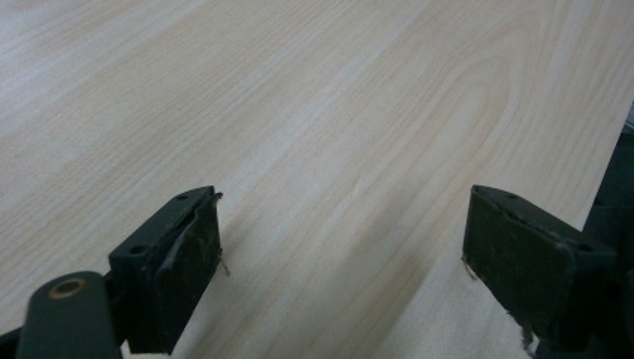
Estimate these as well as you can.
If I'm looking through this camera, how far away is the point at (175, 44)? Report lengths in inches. That's 5.7 in.
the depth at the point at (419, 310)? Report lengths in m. Approximately 0.111 m.
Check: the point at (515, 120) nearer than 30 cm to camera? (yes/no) Yes.
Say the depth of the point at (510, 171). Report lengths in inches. Its depth is about 5.4 in.
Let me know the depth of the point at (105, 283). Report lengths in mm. Approximately 62 mm.
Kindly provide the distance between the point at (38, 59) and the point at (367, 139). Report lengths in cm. Just about 14.1 cm.
